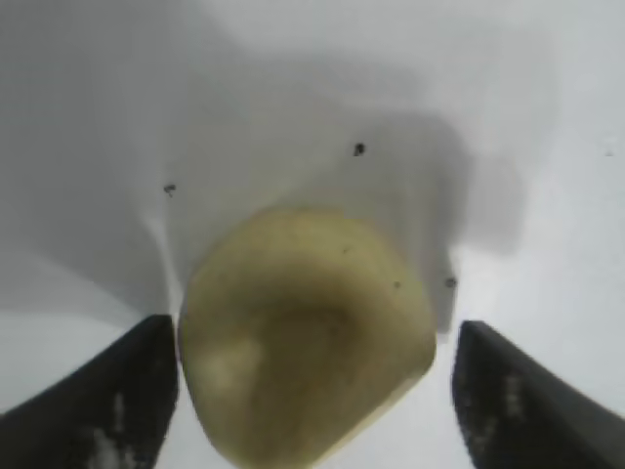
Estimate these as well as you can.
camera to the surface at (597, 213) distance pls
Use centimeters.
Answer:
approx. 11.6 cm
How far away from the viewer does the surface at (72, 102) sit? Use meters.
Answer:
approx. 0.108 m
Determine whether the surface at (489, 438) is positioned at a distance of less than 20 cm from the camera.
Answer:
yes
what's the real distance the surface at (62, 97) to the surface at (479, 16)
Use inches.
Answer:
approx. 3.5 in
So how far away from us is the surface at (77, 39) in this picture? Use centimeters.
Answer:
approx. 10.4 cm
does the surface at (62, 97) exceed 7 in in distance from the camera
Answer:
no
